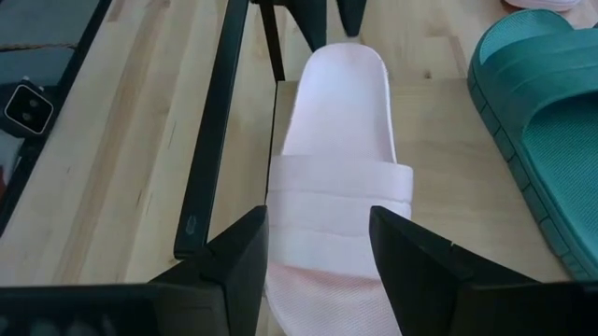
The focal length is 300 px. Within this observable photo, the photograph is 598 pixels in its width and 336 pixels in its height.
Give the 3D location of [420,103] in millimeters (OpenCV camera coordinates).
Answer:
(112, -56, 274)

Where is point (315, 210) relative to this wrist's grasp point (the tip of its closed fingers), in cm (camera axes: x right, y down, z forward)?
(0.0, 0.7, 6.5)

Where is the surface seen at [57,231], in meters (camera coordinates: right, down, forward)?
(-0.244, 0.067, 0.309)

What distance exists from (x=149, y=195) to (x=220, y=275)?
288 mm

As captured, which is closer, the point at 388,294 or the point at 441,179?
the point at 388,294

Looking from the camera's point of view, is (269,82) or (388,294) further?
(269,82)

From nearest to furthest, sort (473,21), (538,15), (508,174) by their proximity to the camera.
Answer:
(508,174), (538,15), (473,21)

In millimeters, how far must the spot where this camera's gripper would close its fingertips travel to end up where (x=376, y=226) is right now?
19

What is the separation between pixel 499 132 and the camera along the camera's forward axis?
243 mm

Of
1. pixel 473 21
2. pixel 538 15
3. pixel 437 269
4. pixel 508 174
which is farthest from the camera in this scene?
pixel 473 21

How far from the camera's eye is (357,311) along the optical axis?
16.6 cm

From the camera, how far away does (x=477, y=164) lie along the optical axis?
24.4 cm

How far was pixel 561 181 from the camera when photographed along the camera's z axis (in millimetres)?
206

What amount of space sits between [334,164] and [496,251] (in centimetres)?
14.0

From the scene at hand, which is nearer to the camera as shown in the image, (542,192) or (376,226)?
(376,226)

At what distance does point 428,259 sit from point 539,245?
0.677 ft

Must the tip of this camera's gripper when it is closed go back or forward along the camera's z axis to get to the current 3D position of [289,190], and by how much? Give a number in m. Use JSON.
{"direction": "forward", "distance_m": 0.070}

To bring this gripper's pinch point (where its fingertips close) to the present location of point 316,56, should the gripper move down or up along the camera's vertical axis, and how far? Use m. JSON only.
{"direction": "up", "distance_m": 0.111}

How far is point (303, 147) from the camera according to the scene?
0.727 ft

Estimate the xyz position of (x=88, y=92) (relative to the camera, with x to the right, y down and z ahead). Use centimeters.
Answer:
(-26.4, -9.2, 38.3)

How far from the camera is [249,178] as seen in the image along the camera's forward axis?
313 mm

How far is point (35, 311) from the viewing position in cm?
3.5

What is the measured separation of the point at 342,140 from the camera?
222mm

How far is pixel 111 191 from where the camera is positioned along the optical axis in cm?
32.1

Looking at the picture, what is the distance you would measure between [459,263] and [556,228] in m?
0.198

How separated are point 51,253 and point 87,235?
0.120 feet

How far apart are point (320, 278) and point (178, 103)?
0.929 ft
